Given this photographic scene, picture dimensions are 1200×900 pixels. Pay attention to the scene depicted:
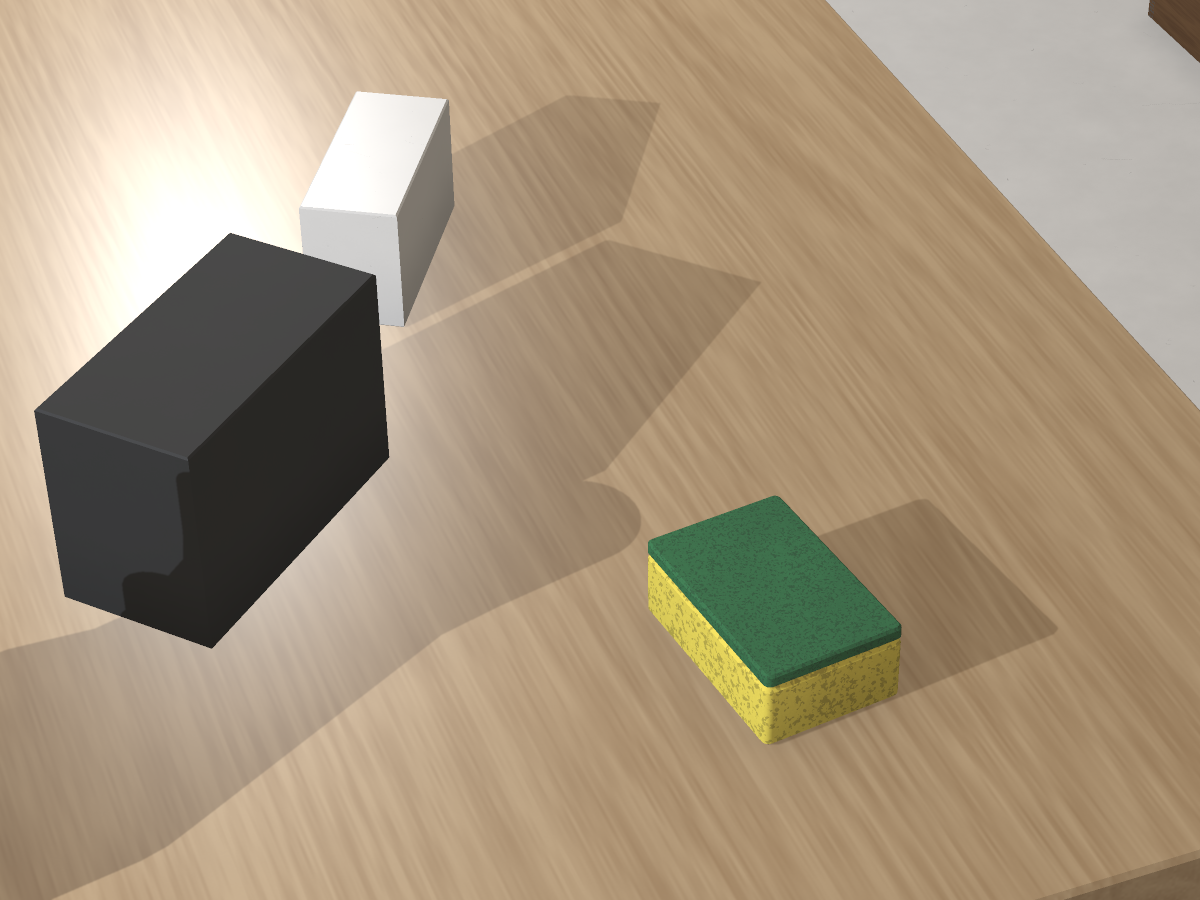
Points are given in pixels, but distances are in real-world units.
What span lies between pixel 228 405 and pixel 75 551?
0.295 feet

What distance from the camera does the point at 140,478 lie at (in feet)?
3.498

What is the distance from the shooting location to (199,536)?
1.070m

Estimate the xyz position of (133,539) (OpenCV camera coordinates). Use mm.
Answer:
(-172, 33, 1088)

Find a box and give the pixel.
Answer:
[215,437]

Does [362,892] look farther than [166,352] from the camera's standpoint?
No

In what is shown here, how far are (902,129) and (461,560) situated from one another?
36.8cm

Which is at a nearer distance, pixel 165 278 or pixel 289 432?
pixel 289 432

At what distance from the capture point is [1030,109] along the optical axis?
276.7 centimetres

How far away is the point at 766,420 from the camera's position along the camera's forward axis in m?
1.210

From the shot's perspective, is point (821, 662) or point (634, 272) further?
point (634, 272)

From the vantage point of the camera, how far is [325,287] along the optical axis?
3.711 feet

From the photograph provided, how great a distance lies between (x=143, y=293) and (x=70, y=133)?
0.143 meters

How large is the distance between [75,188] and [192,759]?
0.390 m

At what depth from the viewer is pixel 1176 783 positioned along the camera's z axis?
104.0 centimetres

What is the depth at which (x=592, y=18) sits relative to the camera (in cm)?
147.4

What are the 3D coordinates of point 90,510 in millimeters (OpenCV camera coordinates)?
(-188, 22, 1090)

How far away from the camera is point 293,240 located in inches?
51.98
